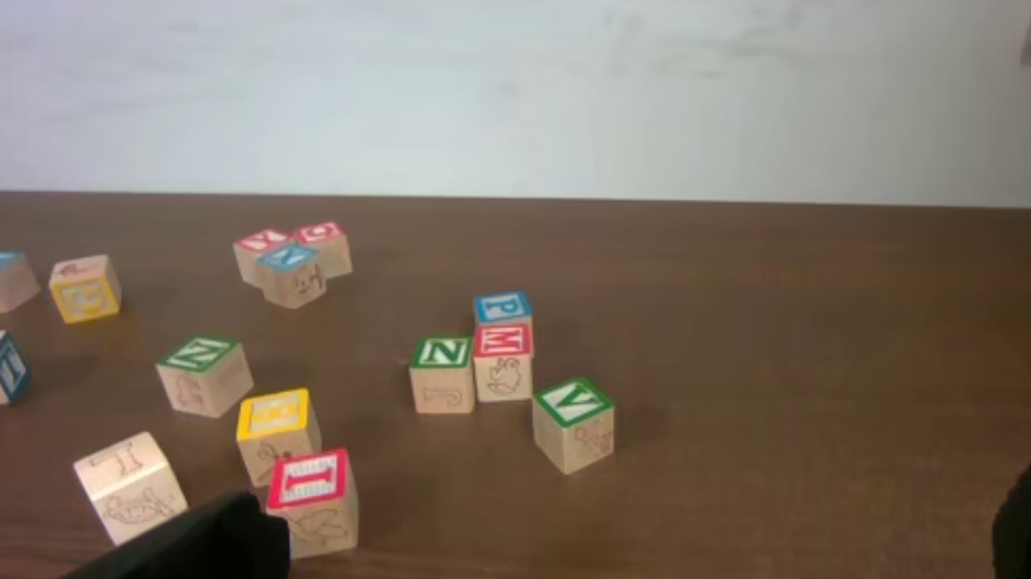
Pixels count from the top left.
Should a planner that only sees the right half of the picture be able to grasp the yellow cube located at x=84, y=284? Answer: No.
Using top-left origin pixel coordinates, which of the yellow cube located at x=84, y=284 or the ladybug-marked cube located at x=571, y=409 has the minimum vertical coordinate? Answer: The yellow cube.
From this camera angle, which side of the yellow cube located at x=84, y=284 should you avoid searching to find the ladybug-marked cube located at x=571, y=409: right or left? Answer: Left.
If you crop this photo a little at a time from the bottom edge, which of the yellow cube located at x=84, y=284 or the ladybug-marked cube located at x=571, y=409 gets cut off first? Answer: The ladybug-marked cube.
